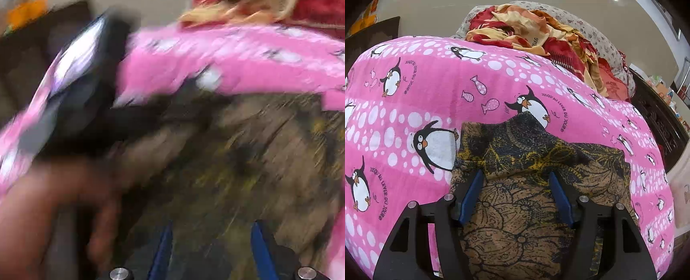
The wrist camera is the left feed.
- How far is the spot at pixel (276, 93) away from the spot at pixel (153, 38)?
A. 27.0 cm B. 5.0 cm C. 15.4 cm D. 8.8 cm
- A
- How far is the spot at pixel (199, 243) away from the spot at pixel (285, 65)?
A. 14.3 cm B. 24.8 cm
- B
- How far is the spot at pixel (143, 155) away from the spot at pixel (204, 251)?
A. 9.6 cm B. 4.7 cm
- A
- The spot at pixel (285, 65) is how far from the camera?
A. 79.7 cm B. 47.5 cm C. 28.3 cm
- C
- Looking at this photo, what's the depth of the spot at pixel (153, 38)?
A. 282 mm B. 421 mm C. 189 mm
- B
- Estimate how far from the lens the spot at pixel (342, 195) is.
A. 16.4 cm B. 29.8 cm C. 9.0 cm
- A
